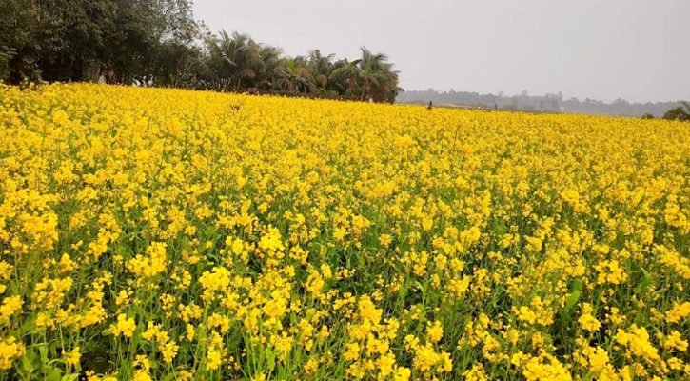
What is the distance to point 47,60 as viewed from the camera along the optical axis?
24.1m

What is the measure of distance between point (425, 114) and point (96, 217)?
16.0 m

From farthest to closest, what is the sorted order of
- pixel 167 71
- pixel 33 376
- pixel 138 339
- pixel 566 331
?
pixel 167 71 > pixel 566 331 > pixel 138 339 > pixel 33 376

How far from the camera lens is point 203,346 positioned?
2246 mm

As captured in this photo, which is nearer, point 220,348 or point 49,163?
point 220,348

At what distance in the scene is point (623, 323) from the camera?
3264 mm

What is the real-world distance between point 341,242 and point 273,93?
34.0 meters

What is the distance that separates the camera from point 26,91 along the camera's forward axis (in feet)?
37.5

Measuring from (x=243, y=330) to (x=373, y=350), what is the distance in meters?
1.04

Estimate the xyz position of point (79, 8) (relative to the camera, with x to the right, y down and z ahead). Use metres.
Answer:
(-12.04, -8.27, 20.83)

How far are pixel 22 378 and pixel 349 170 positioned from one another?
5.04 meters

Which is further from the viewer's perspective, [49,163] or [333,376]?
[49,163]

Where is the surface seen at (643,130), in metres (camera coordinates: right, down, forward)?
(10.69, -2.13, 16.42)

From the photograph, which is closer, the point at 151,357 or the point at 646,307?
the point at 151,357

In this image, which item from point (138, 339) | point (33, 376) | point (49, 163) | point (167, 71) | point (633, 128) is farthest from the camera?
point (167, 71)

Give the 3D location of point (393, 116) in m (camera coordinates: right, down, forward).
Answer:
(1.74, -2.65, 16.48)

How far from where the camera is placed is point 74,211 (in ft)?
12.3

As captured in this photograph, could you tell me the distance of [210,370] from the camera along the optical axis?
2.33 meters

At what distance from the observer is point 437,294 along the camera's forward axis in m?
3.42

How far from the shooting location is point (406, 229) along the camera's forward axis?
15.3ft

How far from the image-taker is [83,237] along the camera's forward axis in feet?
11.9

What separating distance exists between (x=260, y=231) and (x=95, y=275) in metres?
1.50

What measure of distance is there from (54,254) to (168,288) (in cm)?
89
